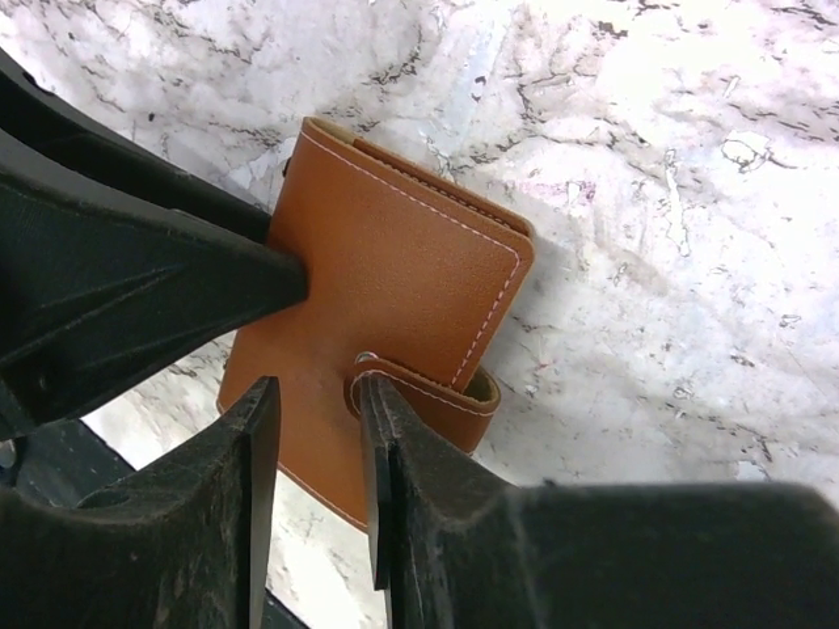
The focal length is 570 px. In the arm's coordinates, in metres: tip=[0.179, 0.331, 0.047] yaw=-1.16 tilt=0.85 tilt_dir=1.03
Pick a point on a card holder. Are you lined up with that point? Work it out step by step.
Card holder: pixel (414, 252)
Where the gripper would land if it went straight down: (354, 372)
Error right in the image ≈ 0.017 m
Error up in the image ≈ 0.035 m
Image right, in the arm's axes = (cos(yaw), sin(yaw)) = (cos(-1.16), sin(-1.16)) = (0.399, -0.917)
Image up, in the arm's axes = (-sin(yaw), cos(yaw)) = (0.917, 0.399)
Move = error right * image right + error up * image up = 0.017 * (0.399, -0.917) + 0.035 * (0.917, 0.399) = (0.039, -0.002) m
Goal = tip + move = (0.179, 0.331) + (0.039, -0.002) = (0.218, 0.329) m
Length of the move = sqrt(0.039^2 + (-0.002)^2) = 0.039 m
Lined up (within 0.02 m)? 0.039 >= 0.02, so no
